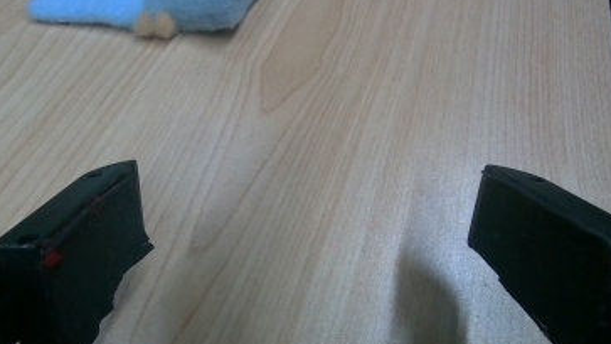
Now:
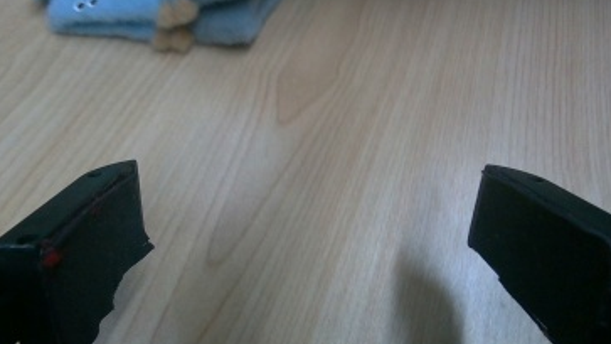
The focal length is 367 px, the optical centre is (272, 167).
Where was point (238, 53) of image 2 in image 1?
[221, 40]
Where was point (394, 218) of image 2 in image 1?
[378, 202]
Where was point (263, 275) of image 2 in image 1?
[248, 261]
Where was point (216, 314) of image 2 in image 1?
[201, 300]
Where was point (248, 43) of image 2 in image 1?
[232, 29]
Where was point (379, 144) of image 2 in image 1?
[363, 130]
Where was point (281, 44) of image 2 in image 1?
[265, 34]
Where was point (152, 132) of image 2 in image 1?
[134, 121]
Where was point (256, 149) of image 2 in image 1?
[240, 136]
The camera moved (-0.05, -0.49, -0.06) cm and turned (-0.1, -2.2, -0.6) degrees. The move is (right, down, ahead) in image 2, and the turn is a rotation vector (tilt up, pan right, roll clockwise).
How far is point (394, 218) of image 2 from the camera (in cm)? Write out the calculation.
In image 1: (378, 202)
Lens distortion: small
Corrected for the turn = (378, 202) rotated by (0.1, 2.2, 0.6) degrees = (393, 203)
Disparity in y = 203 - 218 = -15 px
Pixels from centre = 203 - 167 = 36 px
Depth = (focal length * move down - pixels from centre * move ahead) / disparity = (367 * (-0.49) - 36 * (-0.06)) / (-15) = (-179.83 - (-2.16)) / (-15) = -177.67 / (-15) = 11.8 cm
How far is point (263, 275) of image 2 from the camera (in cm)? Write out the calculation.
In image 1: (248, 261)
Lens distortion: small
Corrected for the turn = (248, 261) rotated by (0.1, 2.2, 0.6) degrees = (261, 260)
Disparity in y = 260 - 275 = -15 px
Pixels from centre = 260 - 167 = 93 px
Depth = (focal length * move down - pixels from centre * move ahead) / disparity = (367 * (-0.49) - 93 * (-0.06)) / (-15) = (-179.83 - (-5.58)) / (-15) = -174.25 / (-15) = 11.6 cm
